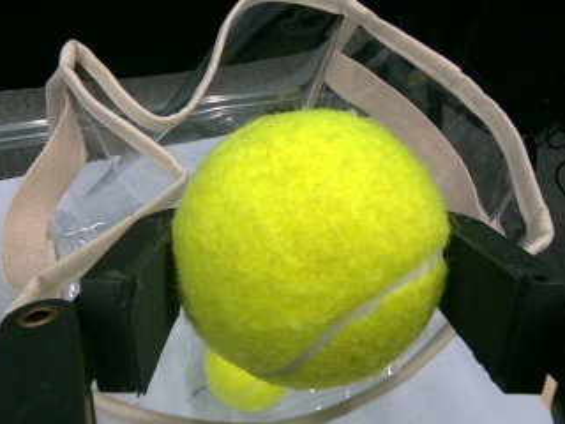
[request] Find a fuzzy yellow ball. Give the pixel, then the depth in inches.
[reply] <309, 253>, 2.8 in
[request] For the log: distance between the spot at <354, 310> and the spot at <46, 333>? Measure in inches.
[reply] 2.1
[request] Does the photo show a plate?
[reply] Nope.
